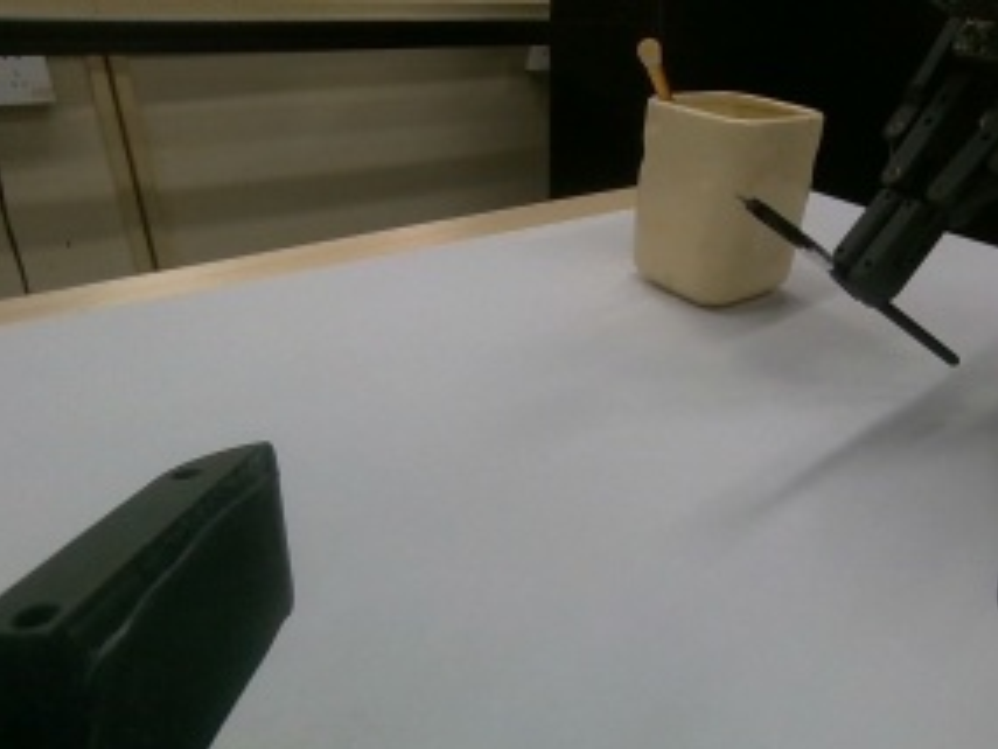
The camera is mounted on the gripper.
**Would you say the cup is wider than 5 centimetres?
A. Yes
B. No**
A

